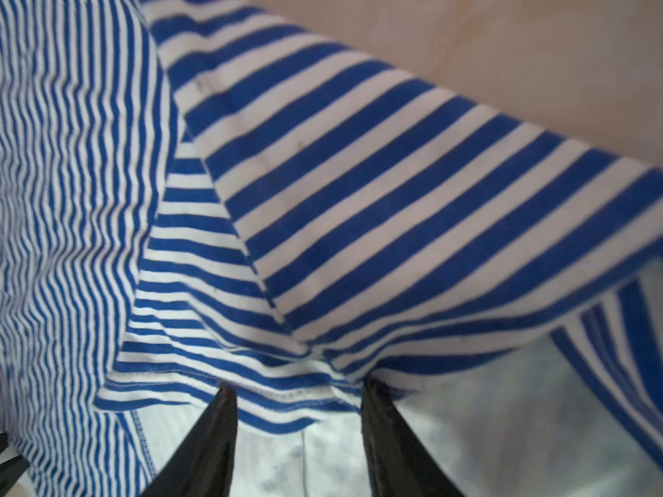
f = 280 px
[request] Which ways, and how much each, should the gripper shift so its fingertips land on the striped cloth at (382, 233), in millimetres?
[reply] right: 26, then up: 50, then forward: 20
